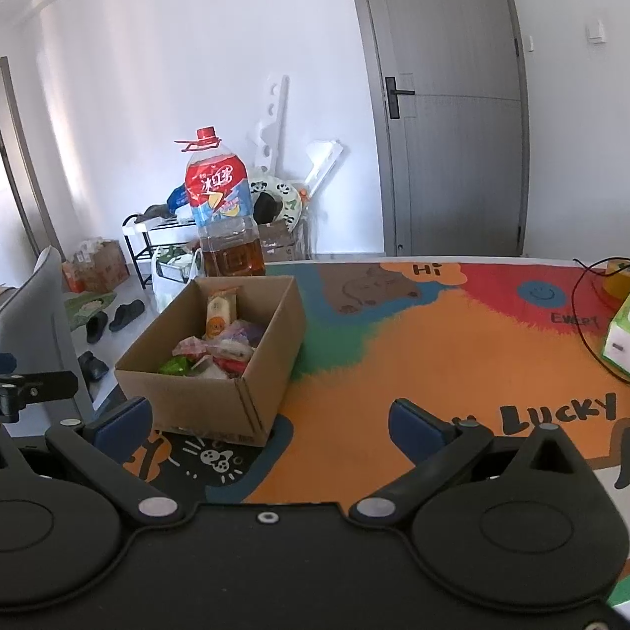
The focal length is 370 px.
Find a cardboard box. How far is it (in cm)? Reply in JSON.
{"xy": [236, 410], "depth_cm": 34.1}
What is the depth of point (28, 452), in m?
0.07
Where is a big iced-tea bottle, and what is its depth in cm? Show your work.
Position in the image: (217, 184)
Edges: (191, 209), (251, 198)
Apparent span = sqrt((251 - 191)^2 + (209 - 198)^2) = 61 px
Physical span ≈ 10.3 cm
Distance = focal length * physical span / apparent span = 370 * 10.3 / 61 = 62.5 cm
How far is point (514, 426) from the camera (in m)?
0.33
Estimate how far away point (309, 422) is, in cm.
40.3
